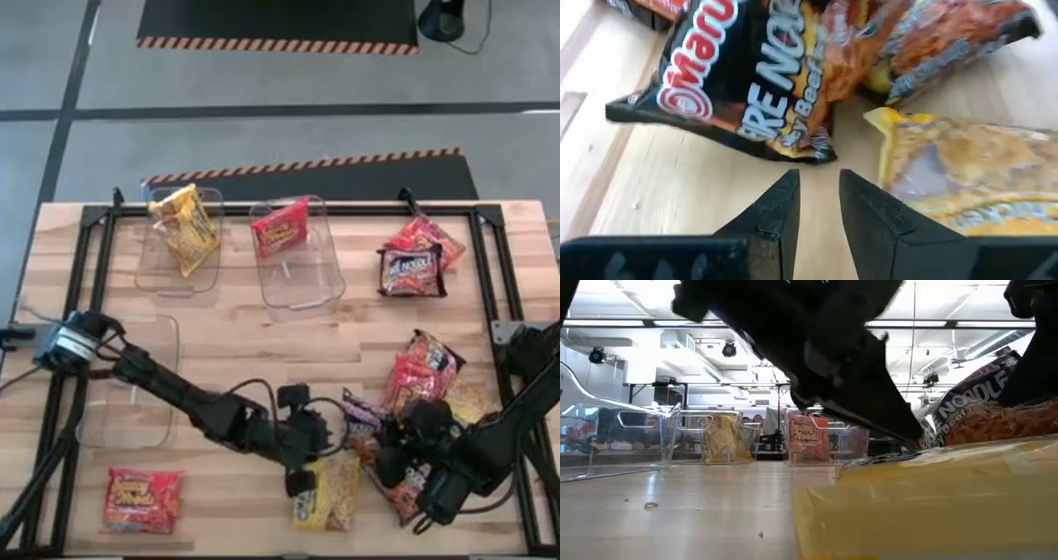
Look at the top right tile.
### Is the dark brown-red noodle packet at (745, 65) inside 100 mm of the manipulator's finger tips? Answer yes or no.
yes

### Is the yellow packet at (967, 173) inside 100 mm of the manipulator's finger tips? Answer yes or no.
yes

